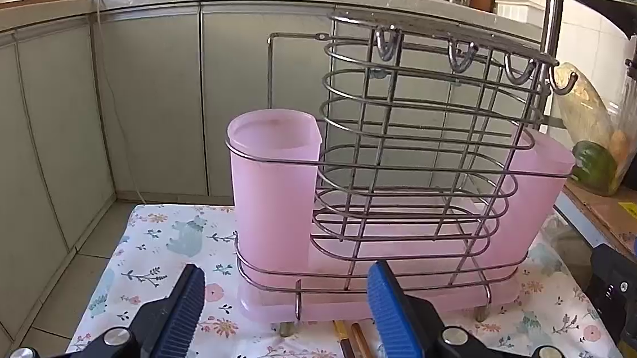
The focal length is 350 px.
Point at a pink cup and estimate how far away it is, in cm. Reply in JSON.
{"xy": [273, 193], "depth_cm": 22.0}
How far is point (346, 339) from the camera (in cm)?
25.5
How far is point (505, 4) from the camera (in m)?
0.975
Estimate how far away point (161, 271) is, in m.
0.319
